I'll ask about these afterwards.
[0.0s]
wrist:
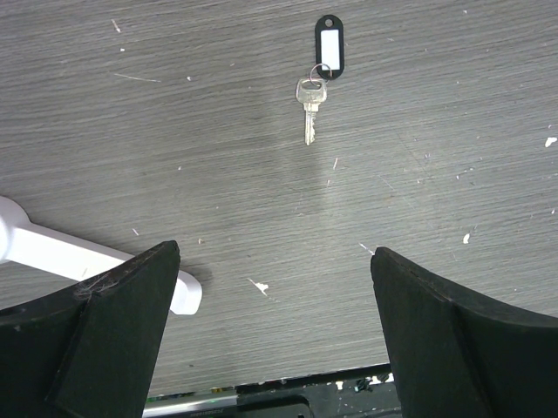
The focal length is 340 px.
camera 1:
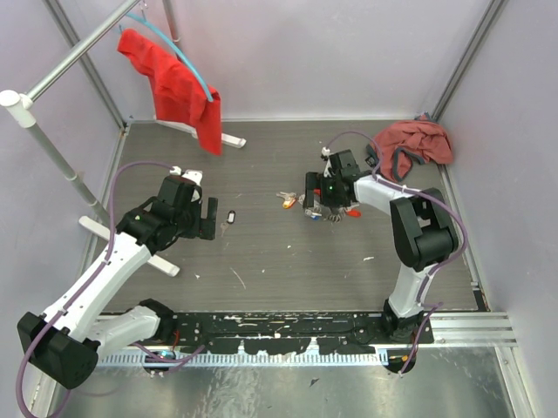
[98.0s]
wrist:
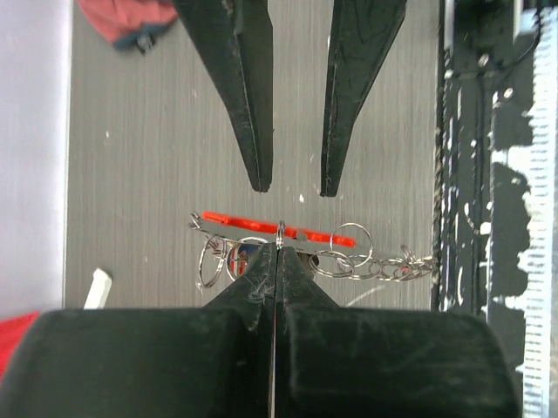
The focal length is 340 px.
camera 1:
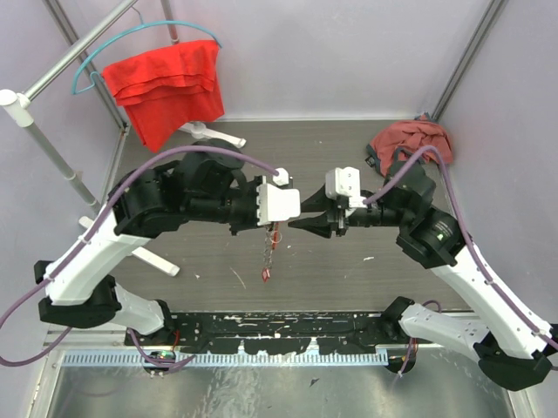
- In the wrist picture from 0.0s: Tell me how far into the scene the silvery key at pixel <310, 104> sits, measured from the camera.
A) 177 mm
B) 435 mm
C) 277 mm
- C)
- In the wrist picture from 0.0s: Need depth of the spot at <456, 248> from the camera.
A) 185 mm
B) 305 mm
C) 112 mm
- B)
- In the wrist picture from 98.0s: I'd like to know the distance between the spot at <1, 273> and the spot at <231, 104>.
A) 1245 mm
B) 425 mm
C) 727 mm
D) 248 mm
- C)
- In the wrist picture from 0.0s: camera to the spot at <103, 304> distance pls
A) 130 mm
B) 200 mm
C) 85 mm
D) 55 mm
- C)
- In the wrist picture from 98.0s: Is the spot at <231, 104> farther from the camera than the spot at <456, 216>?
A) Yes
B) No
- B)
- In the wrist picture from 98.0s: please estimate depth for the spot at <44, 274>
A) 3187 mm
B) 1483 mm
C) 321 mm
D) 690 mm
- D)
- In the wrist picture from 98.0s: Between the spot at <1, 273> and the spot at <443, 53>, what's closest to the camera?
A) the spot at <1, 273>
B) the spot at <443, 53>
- B)
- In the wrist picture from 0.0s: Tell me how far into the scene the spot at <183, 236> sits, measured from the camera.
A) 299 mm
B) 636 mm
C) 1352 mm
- A)
